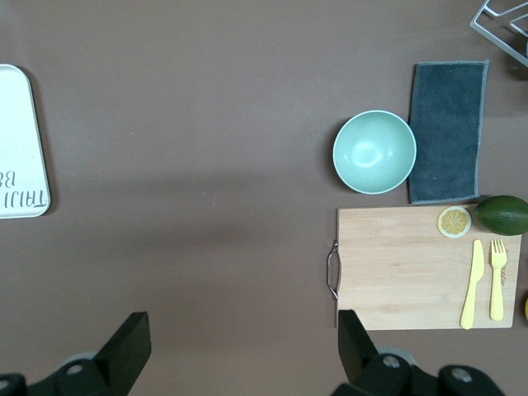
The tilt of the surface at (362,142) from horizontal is 11 deg.
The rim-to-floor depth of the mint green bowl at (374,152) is 0.04 metres.
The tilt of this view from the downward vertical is 10 deg.
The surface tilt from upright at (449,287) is 90 deg.
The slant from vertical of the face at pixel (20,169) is 89 deg.
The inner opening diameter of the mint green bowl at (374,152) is 0.12 metres.
